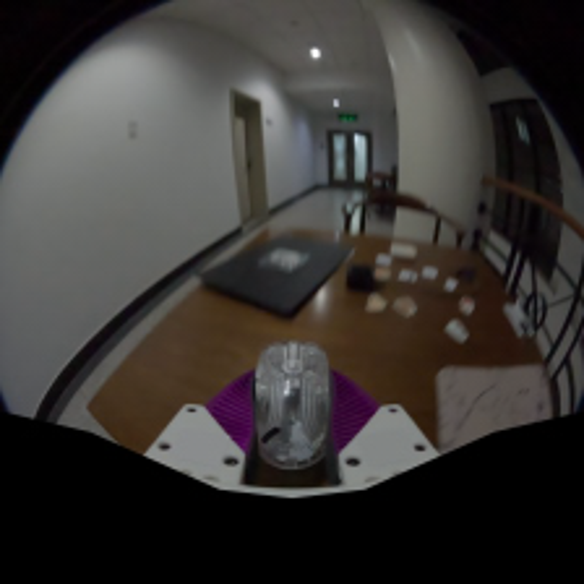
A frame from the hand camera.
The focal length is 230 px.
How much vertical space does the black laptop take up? Its top is 16 millimetres up.
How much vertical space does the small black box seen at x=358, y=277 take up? It's 34 millimetres tall.
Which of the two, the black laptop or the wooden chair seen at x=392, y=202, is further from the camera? I think the wooden chair.
